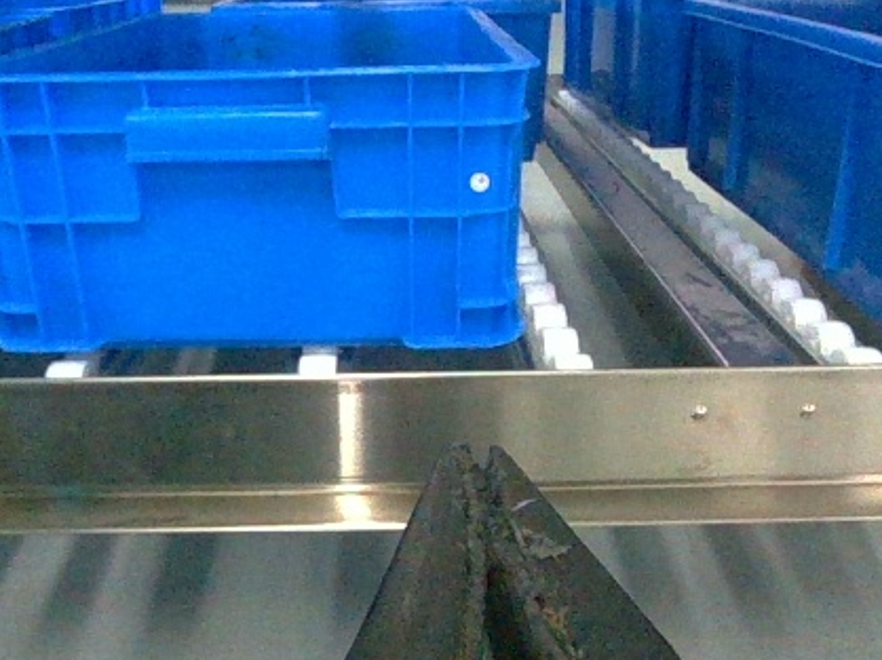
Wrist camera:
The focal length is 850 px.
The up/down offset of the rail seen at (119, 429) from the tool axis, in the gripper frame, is 22.1 centimeters down.
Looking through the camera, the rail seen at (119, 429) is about 44.9 centimeters away.
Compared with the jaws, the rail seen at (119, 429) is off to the left.
